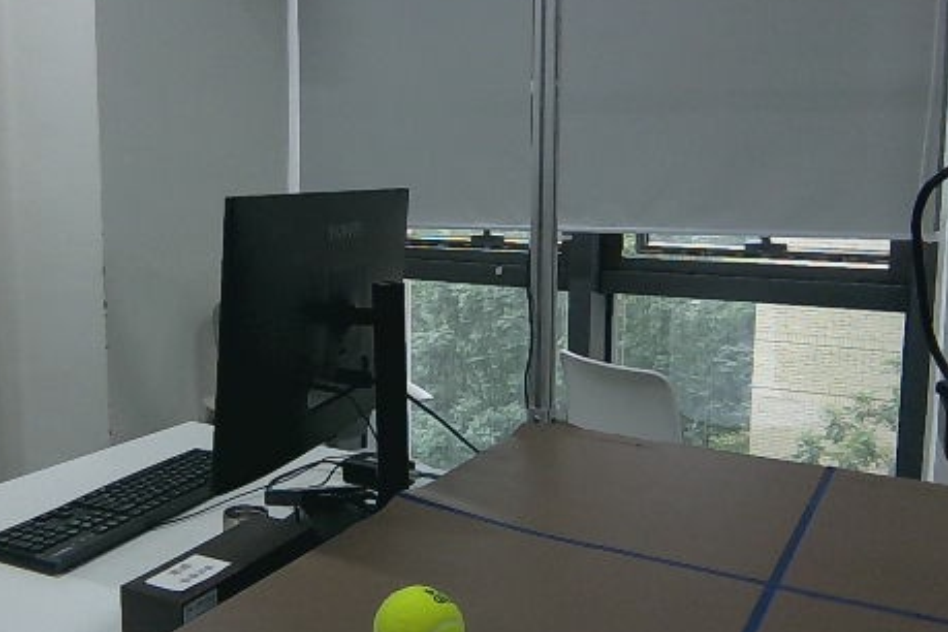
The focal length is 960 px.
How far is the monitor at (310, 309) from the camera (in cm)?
119.4
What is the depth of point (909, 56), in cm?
218.4
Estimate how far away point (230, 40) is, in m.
2.705
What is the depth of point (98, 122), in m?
2.313
